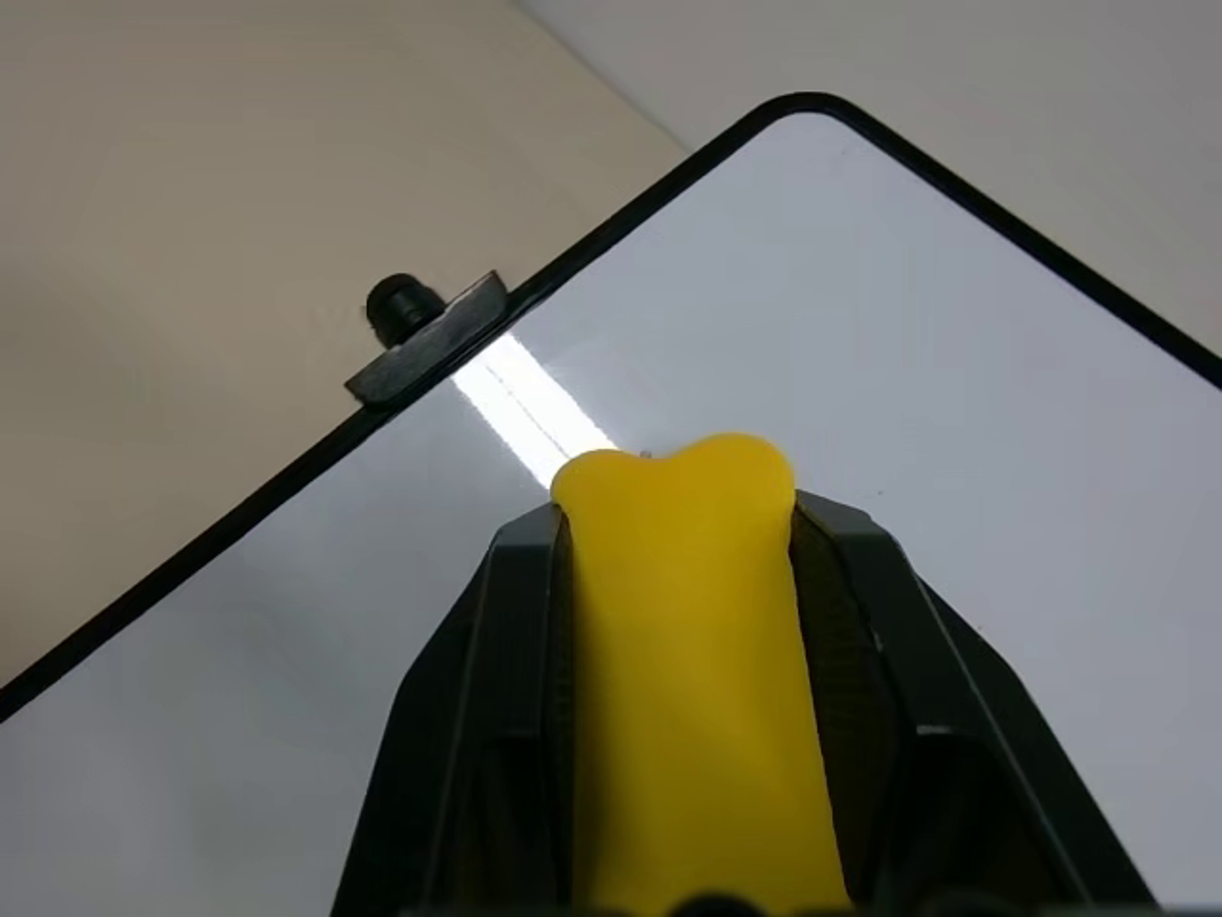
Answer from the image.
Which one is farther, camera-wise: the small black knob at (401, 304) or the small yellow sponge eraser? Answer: The small black knob.
